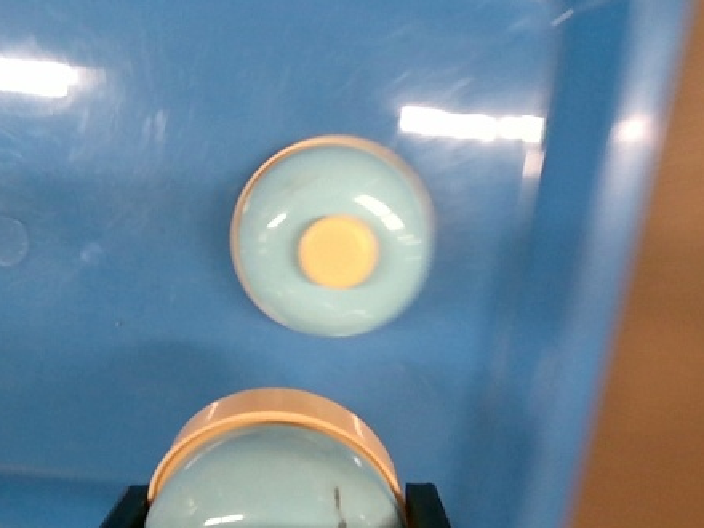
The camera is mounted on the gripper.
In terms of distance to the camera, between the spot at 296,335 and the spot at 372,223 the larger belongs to the spot at 296,335.
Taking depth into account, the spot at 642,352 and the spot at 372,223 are twelve centimetres apart.
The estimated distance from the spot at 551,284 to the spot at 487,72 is seven centimetres.
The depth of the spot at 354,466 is thirteen centimetres.
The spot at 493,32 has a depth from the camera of twenty centimetres.
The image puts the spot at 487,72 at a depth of twenty-one centimetres.
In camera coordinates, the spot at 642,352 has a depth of twenty-three centimetres.
